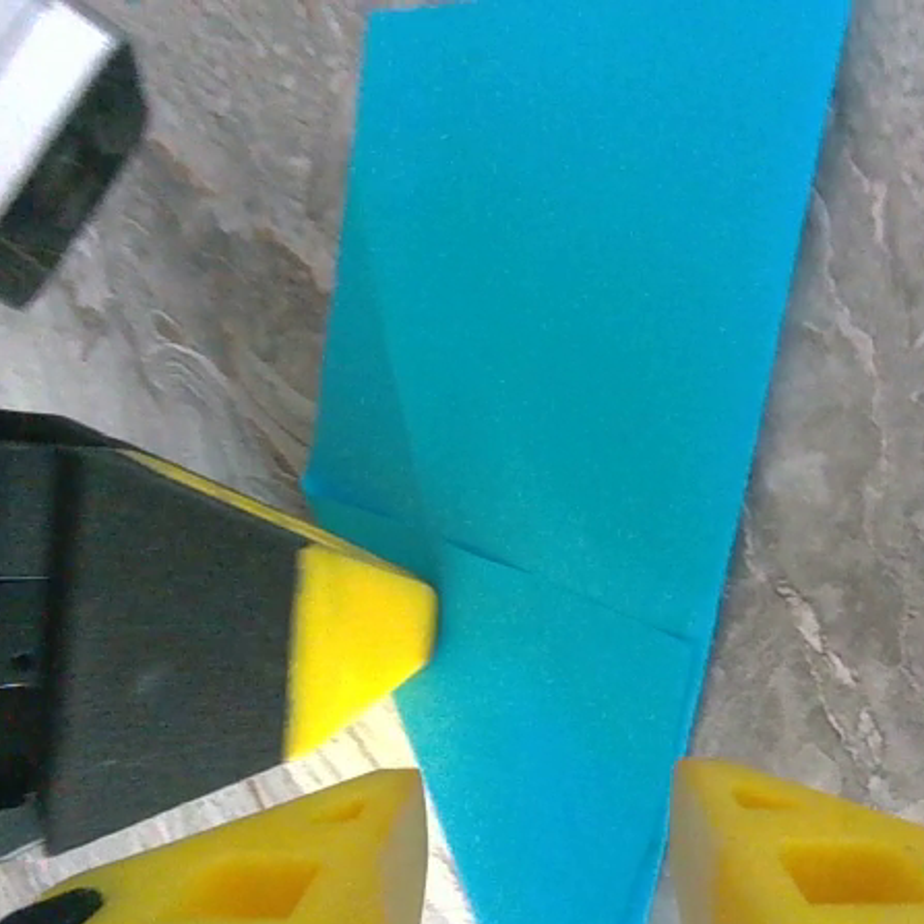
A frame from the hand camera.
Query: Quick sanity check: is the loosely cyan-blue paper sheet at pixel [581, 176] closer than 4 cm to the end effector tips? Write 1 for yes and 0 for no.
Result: 0
